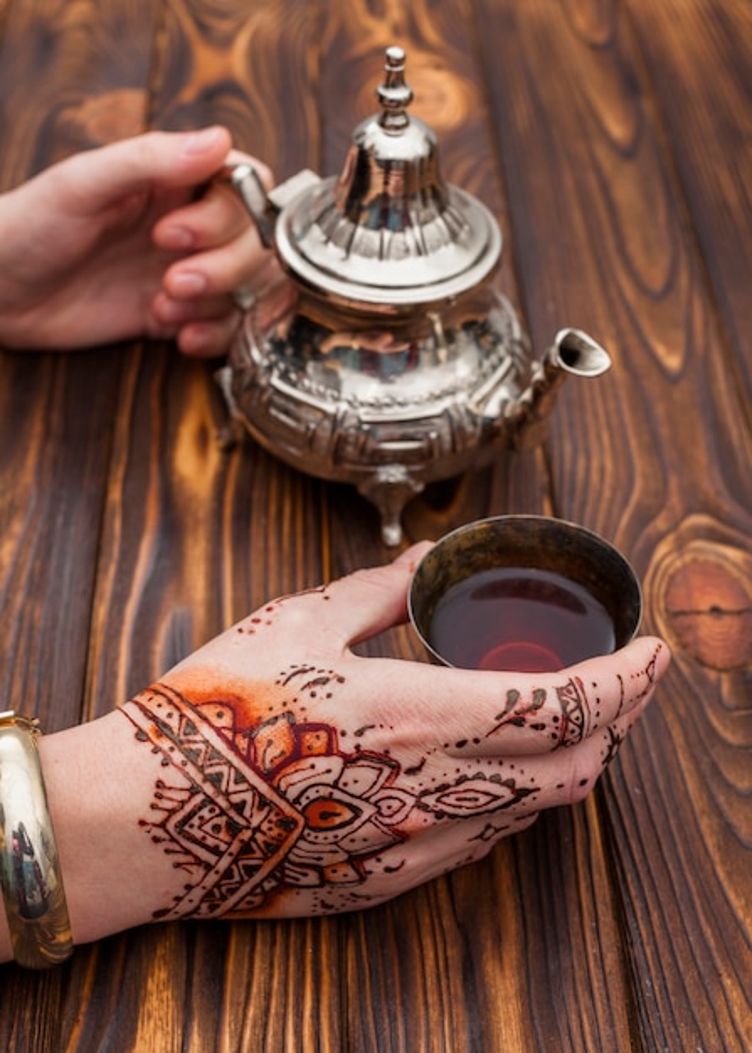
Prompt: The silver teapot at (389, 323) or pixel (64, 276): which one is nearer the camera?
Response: the silver teapot at (389, 323)

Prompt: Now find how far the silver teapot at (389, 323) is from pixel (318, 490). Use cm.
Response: 8.9 cm

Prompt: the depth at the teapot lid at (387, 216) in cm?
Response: 62.8 cm

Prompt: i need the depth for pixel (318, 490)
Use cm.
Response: 69.5 cm

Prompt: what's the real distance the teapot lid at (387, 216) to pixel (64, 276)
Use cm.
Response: 17.3 cm

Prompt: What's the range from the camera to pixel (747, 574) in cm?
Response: 66.2 cm

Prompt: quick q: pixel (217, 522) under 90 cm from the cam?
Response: yes

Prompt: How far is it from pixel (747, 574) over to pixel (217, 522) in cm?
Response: 19.7 cm

